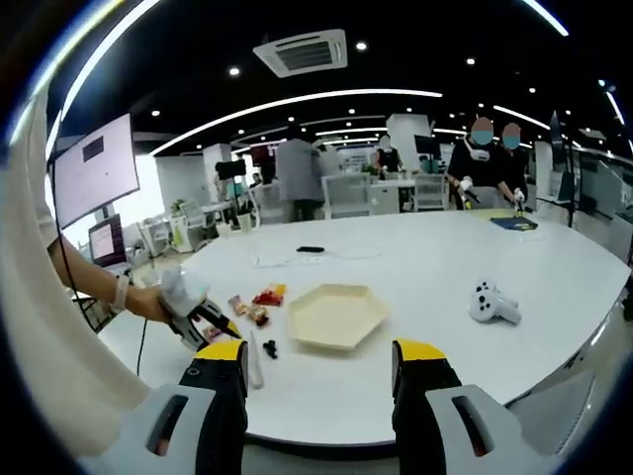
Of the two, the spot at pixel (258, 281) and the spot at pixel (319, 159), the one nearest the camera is the spot at pixel (258, 281).
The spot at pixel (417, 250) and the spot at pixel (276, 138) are 5597mm apart.
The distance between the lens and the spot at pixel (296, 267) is 707mm.
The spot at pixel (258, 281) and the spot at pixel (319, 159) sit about 1621mm from each other.
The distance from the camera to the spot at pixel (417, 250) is 694mm.
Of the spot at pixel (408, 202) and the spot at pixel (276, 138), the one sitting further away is the spot at pixel (276, 138).
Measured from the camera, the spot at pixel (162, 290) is 246mm away.
